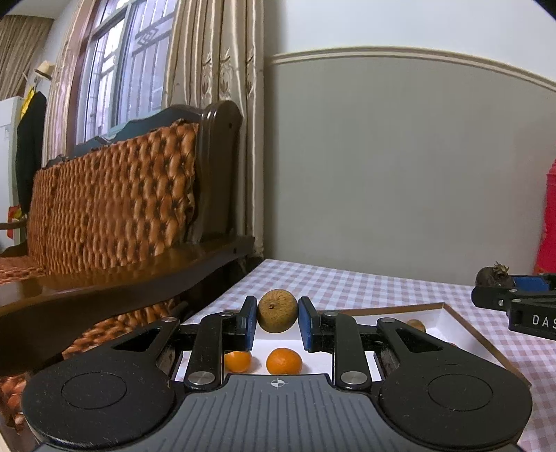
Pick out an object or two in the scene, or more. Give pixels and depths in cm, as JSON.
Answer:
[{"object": "woven cushion", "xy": [115, 209], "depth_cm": 61.6}, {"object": "small brownish-green round fruit", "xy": [277, 310], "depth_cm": 12.8}, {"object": "shallow white box", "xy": [455, 327], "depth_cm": 28.5}]

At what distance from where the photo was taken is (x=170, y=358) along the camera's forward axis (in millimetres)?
76

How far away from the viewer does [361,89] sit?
0.516 metres

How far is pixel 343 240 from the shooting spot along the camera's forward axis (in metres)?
0.619

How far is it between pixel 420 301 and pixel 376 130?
0.383 metres

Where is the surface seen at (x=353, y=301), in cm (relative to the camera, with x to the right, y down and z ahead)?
(13.4, 11.0, 44.0)

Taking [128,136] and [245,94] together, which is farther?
[128,136]

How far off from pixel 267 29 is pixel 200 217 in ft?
1.940

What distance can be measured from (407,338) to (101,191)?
0.855 meters

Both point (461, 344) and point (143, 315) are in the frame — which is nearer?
point (461, 344)

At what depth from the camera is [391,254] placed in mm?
576

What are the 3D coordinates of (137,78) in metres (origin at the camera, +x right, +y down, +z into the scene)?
(-0.729, -0.834, 1.007)

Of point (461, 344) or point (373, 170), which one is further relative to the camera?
point (373, 170)

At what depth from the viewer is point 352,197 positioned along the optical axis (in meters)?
0.587

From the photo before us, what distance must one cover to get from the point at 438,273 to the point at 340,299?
287 mm

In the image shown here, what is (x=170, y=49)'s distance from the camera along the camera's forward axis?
585 millimetres

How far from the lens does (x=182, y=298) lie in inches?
20.13

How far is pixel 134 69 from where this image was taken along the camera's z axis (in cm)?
98.7
